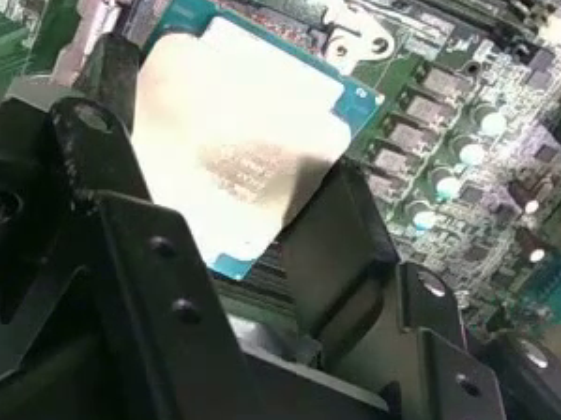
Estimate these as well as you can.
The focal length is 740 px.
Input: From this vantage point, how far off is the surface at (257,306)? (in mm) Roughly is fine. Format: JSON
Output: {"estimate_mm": 295}
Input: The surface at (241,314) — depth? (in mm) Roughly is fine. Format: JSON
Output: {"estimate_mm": 296}
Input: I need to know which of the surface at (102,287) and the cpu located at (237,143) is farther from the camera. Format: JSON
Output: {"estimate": "cpu located at (237,143)"}
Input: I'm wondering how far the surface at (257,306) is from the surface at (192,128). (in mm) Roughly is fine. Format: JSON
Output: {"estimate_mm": 167}
